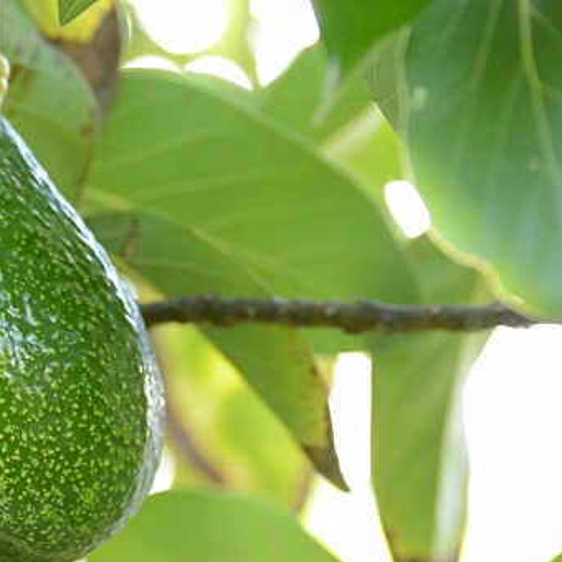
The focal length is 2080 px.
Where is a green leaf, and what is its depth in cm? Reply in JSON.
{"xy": [250, 194], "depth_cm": 60.5}
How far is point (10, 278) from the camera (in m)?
0.461
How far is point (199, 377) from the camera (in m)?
0.750
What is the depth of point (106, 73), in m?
0.613
